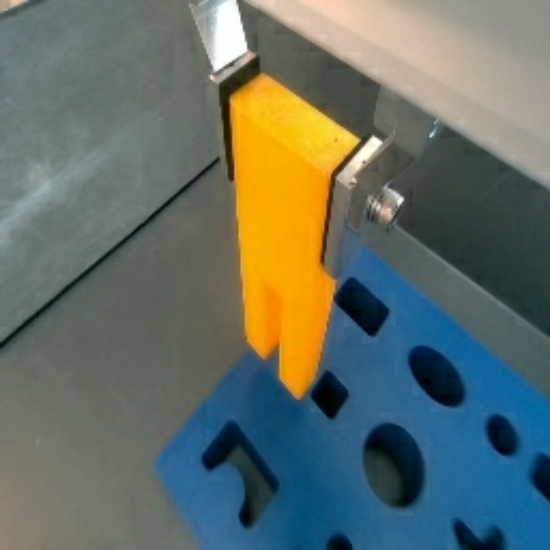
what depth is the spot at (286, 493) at 225 millimeters
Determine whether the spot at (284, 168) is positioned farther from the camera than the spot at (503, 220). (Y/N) N
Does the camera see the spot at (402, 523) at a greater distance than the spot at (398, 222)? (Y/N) N
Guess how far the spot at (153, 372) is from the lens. 318 millimeters
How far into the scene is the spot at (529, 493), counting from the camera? 223 millimeters
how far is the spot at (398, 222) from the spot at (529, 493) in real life 236 millimeters
